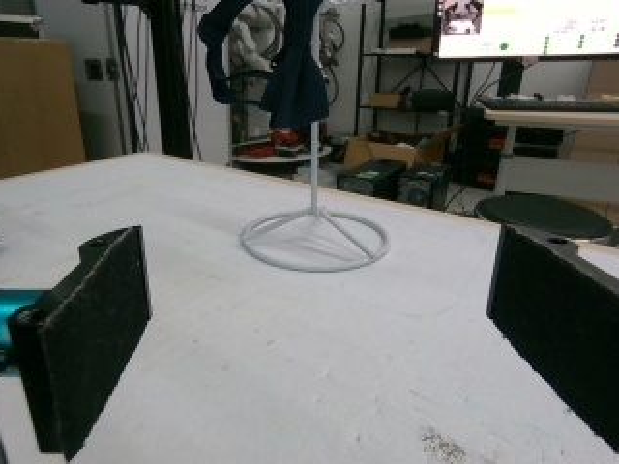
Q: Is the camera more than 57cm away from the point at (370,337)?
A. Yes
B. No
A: B. No
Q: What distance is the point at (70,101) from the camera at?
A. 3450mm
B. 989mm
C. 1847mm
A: C. 1847mm
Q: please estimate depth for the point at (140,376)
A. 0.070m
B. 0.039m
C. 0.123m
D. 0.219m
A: D. 0.219m
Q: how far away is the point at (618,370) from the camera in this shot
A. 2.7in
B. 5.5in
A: A. 2.7in
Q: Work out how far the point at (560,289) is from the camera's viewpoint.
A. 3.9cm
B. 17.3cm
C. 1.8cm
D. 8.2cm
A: D. 8.2cm
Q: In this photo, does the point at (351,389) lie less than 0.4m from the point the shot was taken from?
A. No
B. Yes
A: B. Yes
